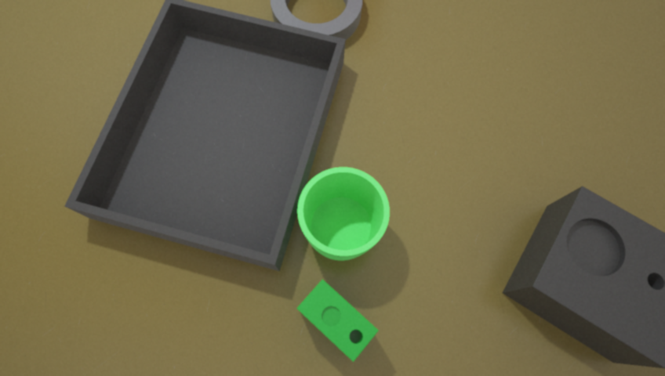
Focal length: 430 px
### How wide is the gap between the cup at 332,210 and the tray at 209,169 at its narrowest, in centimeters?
0.7

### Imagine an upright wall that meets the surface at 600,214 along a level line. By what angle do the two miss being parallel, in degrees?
90

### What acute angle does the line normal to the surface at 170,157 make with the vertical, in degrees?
0

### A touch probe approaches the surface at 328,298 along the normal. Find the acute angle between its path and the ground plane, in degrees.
90

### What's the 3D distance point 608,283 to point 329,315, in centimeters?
24.4

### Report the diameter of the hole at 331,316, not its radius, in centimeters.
1.7

